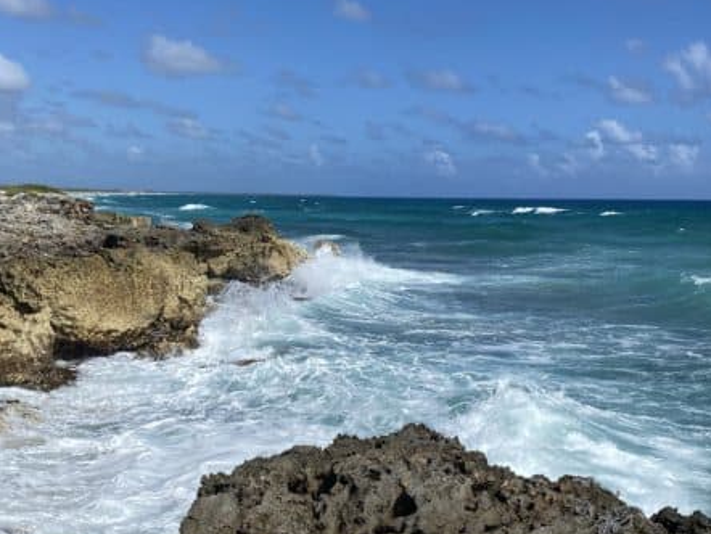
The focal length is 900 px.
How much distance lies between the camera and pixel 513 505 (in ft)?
11.8

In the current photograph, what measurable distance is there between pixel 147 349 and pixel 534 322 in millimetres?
9071

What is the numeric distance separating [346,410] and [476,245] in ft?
112

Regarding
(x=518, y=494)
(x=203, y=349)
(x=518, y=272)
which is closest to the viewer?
(x=518, y=494)

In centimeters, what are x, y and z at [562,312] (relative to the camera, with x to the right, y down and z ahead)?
(494, 110, 2137)

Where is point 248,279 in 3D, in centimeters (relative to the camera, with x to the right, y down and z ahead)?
(-246, 29, 2094)

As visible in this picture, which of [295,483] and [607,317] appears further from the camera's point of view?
[607,317]

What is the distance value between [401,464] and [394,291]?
20847 millimetres

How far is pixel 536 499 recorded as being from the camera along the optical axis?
11.9 ft

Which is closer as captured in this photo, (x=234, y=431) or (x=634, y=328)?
(x=234, y=431)

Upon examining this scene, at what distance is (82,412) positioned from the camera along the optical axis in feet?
37.1

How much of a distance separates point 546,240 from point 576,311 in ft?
90.8

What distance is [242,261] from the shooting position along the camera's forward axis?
21.1 metres

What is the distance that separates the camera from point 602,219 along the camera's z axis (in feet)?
259

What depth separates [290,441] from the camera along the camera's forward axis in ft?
33.3

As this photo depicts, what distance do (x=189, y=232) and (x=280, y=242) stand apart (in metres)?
2.90

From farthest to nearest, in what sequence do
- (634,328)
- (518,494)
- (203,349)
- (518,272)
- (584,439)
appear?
(518,272) > (634,328) > (203,349) > (584,439) > (518,494)

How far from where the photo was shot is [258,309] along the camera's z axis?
18821 millimetres

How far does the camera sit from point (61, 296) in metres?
13.0

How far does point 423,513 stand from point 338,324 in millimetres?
15121

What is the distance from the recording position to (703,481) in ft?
28.8

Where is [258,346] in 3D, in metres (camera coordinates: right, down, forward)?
(-1.70, 1.40, 15.84)

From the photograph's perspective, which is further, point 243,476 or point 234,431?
point 234,431
